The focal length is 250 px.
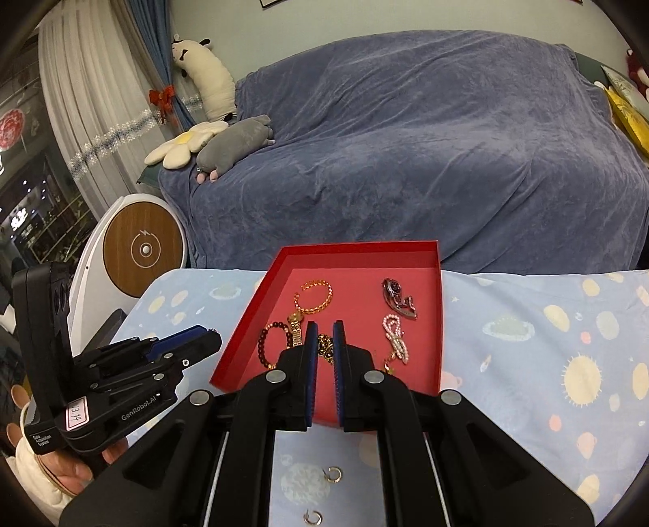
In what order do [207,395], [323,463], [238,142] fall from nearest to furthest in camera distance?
[207,395]
[323,463]
[238,142]

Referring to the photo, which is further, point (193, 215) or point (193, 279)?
point (193, 215)

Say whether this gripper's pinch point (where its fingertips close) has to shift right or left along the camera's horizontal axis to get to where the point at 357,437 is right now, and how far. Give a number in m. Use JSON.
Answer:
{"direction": "right", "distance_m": 0.032}

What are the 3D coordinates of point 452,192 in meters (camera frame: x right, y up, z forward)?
(0.371, 0.206, 0.636)

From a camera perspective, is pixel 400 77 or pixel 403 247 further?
pixel 400 77

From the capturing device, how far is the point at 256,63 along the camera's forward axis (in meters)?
1.213

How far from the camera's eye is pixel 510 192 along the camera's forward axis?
55.7 centimetres

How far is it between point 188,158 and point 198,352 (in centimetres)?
122.3

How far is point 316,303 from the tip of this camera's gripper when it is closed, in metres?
0.228

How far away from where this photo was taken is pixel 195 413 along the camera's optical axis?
55 millimetres

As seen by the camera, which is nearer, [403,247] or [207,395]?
[207,395]

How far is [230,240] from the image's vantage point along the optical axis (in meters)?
1.082

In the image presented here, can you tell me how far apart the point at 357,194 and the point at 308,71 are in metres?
0.895

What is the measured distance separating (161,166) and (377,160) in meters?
1.071

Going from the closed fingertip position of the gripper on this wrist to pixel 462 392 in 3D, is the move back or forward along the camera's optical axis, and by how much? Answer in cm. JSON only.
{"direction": "forward", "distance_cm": 7.6}

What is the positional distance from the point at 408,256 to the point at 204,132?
1242 millimetres

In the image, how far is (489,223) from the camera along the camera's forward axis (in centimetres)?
62.4

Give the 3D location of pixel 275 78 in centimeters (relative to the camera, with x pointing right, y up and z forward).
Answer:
(-29.0, 108.5, 114.5)

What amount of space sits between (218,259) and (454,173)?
43.34 inches

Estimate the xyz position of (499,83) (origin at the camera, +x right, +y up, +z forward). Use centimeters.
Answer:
(76.0, 78.1, 66.1)

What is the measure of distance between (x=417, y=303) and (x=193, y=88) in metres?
2.090

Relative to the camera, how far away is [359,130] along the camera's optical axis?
0.944 meters

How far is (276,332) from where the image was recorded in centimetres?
33.7

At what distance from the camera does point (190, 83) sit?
133.7 centimetres

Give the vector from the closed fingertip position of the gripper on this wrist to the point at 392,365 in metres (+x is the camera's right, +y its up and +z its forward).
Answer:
(0.074, -0.078, 0.128)

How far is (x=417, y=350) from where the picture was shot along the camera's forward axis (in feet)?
0.854

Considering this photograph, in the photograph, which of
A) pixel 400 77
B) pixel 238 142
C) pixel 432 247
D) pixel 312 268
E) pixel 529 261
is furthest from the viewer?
pixel 238 142
